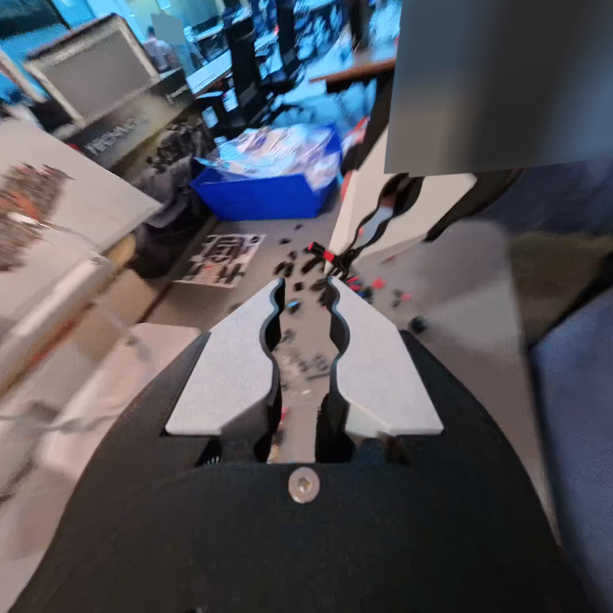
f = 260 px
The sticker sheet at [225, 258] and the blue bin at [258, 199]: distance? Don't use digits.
Fourteen centimetres
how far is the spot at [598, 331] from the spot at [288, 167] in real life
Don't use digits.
Forty-nine centimetres
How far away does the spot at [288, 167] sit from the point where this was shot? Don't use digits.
Fifty centimetres
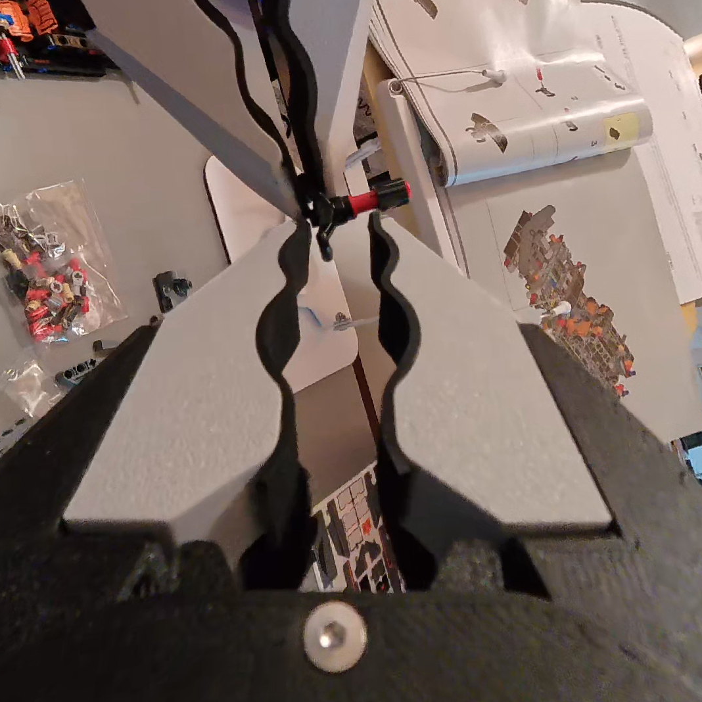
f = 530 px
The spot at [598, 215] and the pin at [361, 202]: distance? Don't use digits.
Thirty-seven centimetres
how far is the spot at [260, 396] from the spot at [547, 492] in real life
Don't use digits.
Four centimetres
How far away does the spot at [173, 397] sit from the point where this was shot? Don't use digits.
Eight centimetres
